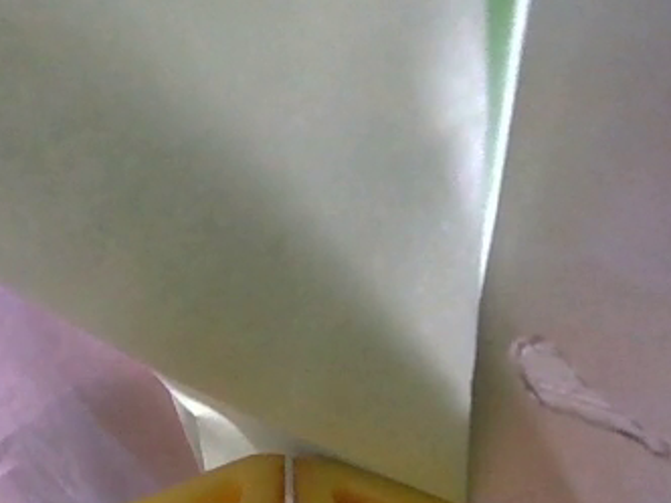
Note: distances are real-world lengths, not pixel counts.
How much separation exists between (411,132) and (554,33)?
0.014 metres

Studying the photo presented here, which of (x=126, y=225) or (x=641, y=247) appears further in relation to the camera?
(x=126, y=225)

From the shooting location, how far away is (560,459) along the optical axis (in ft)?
0.221

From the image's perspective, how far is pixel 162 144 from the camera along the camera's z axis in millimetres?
80

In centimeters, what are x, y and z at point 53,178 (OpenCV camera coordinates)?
(-3.3, -0.8, 9.0)

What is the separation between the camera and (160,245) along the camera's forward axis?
0.088 m

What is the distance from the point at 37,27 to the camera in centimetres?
8.0

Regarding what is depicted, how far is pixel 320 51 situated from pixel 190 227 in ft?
0.092

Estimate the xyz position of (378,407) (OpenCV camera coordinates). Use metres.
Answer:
(0.004, 0.015, 0.080)

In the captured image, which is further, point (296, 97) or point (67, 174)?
point (67, 174)

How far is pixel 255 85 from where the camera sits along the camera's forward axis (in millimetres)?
69

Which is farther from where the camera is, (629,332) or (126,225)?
(126,225)

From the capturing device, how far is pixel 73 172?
0.088 metres

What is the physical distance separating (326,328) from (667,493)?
3.3 cm

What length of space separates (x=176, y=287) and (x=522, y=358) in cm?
4.1

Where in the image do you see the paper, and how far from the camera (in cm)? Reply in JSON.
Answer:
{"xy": [150, 5], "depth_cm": 7.2}

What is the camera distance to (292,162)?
0.071 metres

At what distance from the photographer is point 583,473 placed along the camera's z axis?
0.066 metres
